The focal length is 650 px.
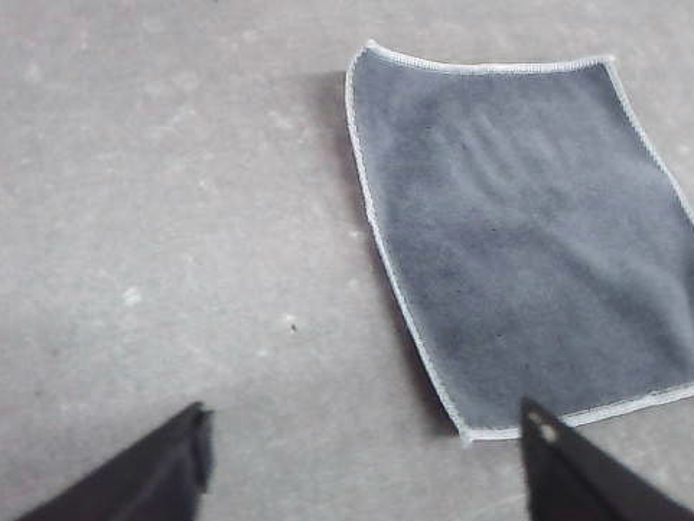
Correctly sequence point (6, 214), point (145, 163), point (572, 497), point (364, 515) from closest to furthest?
point (572, 497) → point (364, 515) → point (6, 214) → point (145, 163)

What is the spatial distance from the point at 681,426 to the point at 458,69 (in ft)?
0.883

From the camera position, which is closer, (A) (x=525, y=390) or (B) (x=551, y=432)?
(B) (x=551, y=432)

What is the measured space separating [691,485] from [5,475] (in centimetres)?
32.5

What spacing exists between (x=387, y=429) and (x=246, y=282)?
104 millimetres

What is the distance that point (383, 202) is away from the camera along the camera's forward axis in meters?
0.387

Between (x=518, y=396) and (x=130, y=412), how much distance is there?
0.190m

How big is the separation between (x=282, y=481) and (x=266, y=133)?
204mm

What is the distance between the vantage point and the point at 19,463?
277 millimetres

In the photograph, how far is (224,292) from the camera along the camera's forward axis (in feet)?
1.106

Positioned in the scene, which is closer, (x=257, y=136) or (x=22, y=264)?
(x=22, y=264)

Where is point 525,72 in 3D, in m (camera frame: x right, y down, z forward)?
(0.130, -0.136, 0.476)

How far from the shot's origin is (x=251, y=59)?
426 mm

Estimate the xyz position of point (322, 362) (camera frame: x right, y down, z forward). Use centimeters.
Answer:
(-1.2, 5.1, 32.8)

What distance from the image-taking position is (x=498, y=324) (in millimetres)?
356

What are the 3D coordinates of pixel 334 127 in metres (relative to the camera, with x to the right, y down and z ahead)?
(-0.008, -0.083, 0.411)

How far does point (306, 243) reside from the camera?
14.26 inches

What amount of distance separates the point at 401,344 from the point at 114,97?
22.0cm

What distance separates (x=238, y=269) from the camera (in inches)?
13.62

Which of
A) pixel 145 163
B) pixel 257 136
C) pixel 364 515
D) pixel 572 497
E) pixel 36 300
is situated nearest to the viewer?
pixel 572 497

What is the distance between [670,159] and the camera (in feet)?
1.513

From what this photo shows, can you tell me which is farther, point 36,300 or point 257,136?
point 257,136

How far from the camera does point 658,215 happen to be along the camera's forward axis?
428 mm
